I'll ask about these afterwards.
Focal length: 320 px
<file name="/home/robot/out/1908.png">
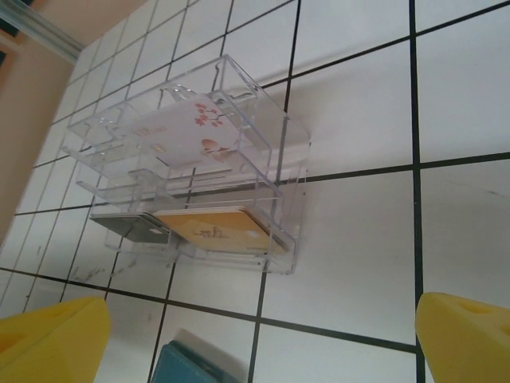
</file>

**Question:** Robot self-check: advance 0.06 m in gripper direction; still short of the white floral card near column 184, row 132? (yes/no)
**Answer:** Yes

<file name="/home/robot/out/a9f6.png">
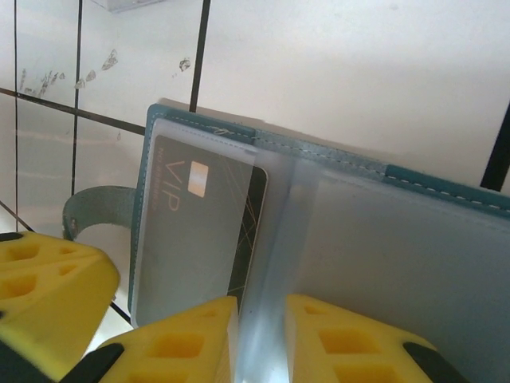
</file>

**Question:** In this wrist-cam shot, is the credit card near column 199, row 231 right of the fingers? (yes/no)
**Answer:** No

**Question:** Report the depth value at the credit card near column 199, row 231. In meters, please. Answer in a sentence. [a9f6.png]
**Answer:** I'd estimate 0.110 m.

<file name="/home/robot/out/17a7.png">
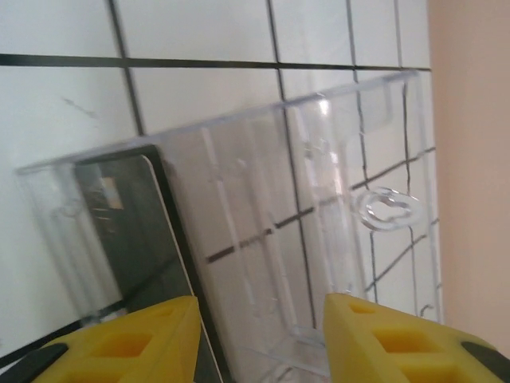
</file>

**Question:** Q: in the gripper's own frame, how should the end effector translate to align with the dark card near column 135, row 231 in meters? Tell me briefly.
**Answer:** Just 0.042 m to the left and 0.015 m up.

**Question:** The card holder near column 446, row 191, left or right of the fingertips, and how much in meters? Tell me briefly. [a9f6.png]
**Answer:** Something like 0.041 m to the right.

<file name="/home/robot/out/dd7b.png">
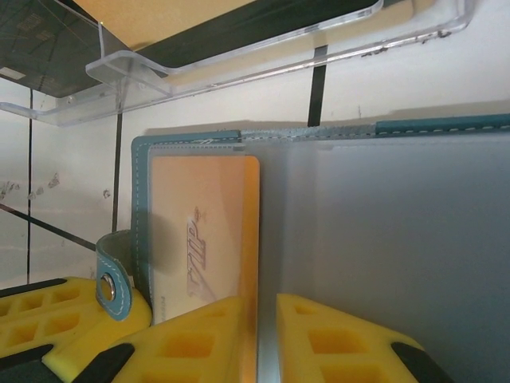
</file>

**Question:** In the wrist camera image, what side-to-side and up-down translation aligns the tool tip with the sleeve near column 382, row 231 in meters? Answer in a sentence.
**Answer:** That's 0.028 m to the right and 0.032 m up.

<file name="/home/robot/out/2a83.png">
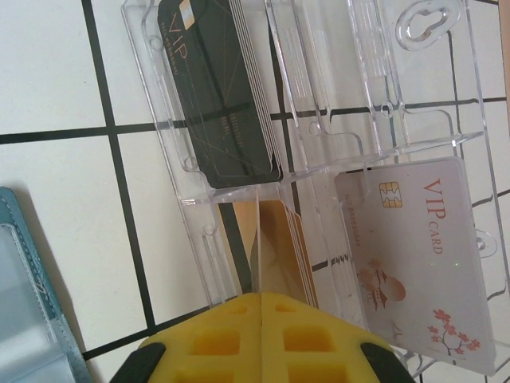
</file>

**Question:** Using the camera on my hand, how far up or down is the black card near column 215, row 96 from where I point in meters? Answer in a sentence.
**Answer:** Moving 0.049 m up aligns it.

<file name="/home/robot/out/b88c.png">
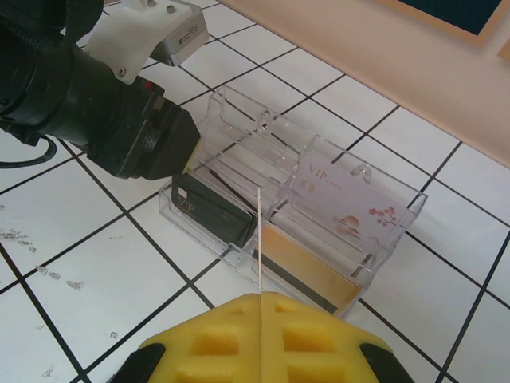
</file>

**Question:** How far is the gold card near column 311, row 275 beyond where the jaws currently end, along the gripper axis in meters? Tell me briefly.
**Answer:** About 0.142 m, forward only.

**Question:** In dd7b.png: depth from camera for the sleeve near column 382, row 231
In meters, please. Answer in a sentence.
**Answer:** I'd estimate 0.073 m.

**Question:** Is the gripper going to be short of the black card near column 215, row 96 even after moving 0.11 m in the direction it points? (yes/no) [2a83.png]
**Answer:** No

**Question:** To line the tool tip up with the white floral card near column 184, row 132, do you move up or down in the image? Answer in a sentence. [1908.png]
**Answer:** Camera frame says up.

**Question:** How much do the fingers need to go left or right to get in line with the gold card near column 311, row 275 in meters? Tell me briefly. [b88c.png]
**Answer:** About 0.045 m to the right, I think.

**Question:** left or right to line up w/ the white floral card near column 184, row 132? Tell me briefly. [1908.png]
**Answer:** Left, as far as I can tell.

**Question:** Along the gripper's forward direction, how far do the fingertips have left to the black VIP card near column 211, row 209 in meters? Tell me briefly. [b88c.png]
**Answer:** Roughly 0.171 m ahead of the tips.

